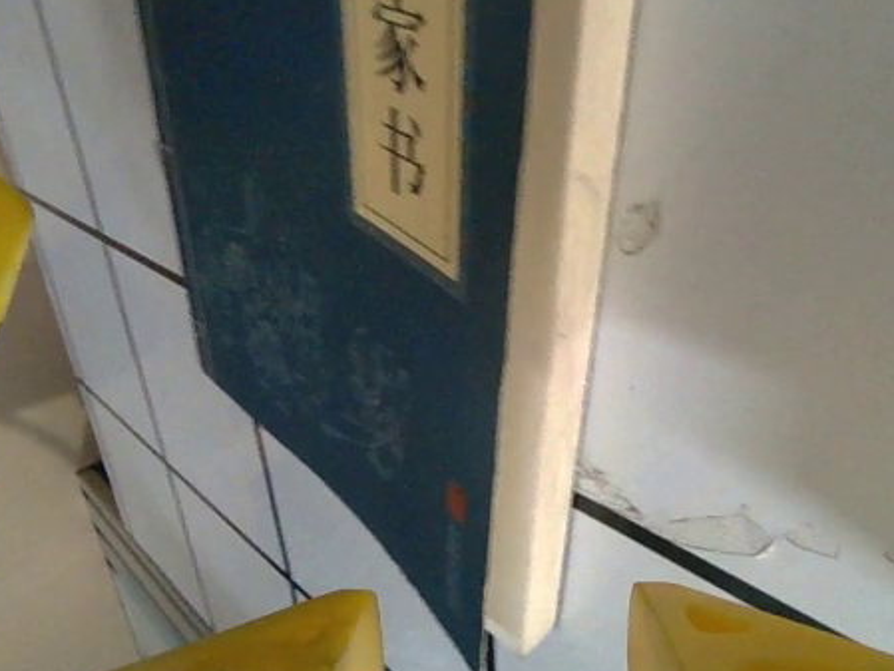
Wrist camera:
the book at (275, 150) fingertip range (cm) = 10.1
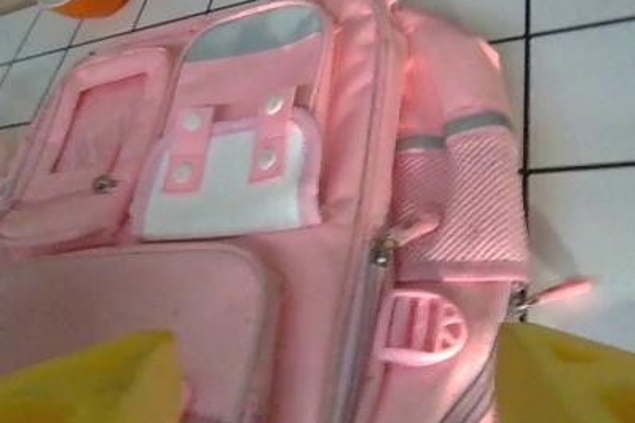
the bag at (208, 217) fingertip range (cm) = 25.0
